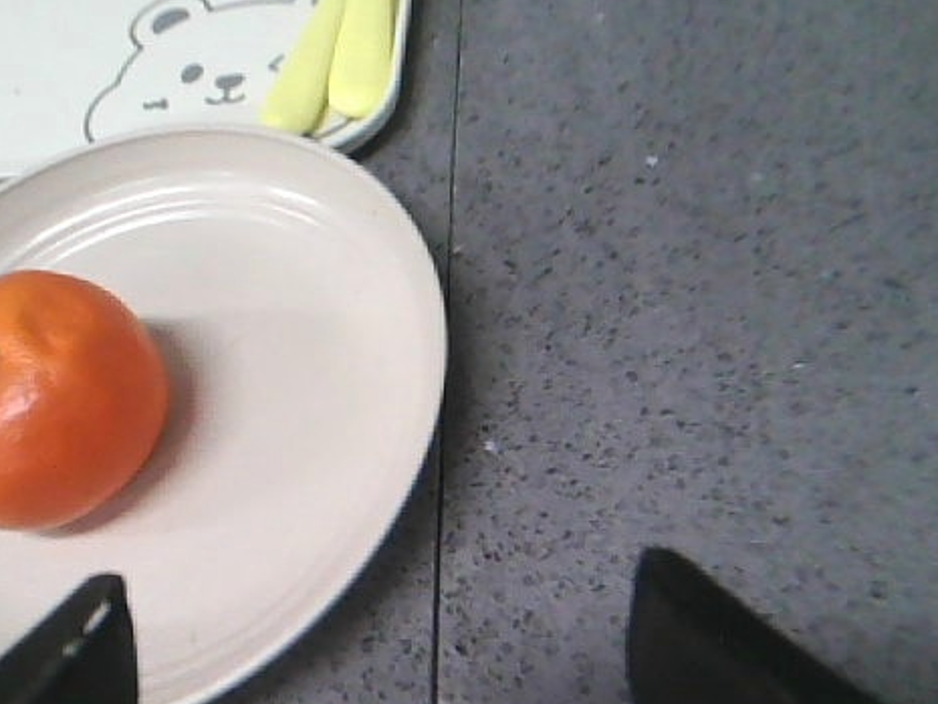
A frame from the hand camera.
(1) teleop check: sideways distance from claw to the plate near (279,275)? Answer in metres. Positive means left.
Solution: 0.035
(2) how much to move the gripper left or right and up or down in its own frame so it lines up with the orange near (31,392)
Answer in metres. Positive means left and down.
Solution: [0.090, 0.024]
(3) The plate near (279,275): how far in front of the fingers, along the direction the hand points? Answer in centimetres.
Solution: 21.1
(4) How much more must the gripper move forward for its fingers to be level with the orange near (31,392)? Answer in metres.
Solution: 0.134
